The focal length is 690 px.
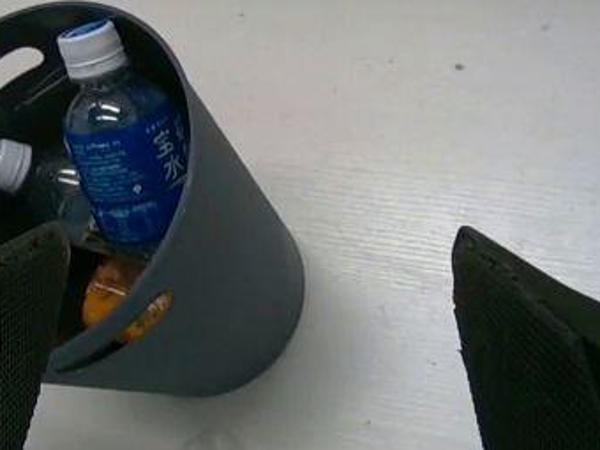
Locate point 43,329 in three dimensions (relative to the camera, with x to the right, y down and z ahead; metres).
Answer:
(-0.051, 0.021, 0.139)

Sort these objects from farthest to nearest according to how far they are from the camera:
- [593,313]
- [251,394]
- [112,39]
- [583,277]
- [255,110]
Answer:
[255,110]
[251,394]
[583,277]
[112,39]
[593,313]

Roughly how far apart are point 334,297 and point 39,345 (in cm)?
38.7

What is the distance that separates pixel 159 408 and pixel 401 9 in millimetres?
378

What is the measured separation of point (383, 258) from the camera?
51.5cm

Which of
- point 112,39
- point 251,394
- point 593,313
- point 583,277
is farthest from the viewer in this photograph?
point 251,394

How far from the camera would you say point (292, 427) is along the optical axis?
49.4 cm

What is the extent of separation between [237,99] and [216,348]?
0.873 ft

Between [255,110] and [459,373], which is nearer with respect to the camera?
[459,373]

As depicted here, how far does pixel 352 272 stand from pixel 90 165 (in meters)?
0.229

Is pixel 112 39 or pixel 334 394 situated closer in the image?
pixel 112 39

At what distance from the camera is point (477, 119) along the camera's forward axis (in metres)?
0.530

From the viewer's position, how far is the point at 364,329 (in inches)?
19.77

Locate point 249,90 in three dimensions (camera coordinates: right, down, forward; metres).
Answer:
(-0.044, -0.117, 0.595)

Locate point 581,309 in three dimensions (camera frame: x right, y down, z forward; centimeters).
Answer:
(4.0, 1.2, 10.0)

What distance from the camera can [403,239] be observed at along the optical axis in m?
0.516

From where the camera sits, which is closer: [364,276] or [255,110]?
[364,276]

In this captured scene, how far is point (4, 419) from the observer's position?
120 mm

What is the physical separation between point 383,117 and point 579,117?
0.147m

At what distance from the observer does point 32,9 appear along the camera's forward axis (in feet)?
1.162

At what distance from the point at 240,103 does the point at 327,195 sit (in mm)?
120

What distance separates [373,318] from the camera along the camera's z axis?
0.503 m

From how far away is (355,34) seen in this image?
586mm
